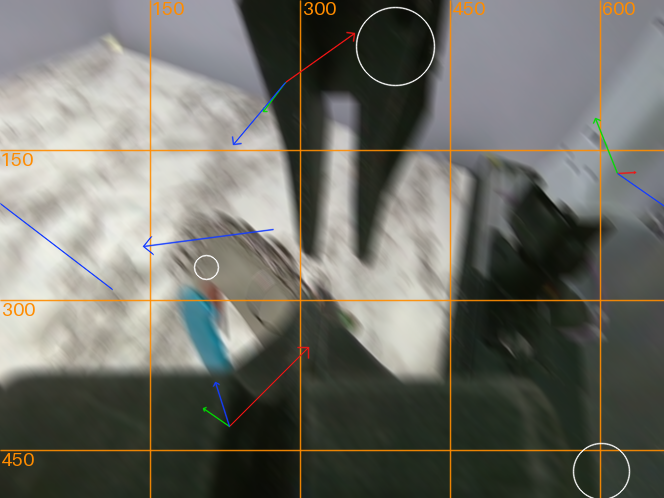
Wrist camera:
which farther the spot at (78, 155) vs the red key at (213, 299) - the spot at (78, 155)
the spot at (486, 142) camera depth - 70.5 cm
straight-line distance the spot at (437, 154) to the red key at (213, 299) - 63.9 cm
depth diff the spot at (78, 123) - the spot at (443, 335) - 12.5 cm
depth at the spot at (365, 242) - 14.9 cm
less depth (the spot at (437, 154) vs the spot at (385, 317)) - the spot at (385, 317)
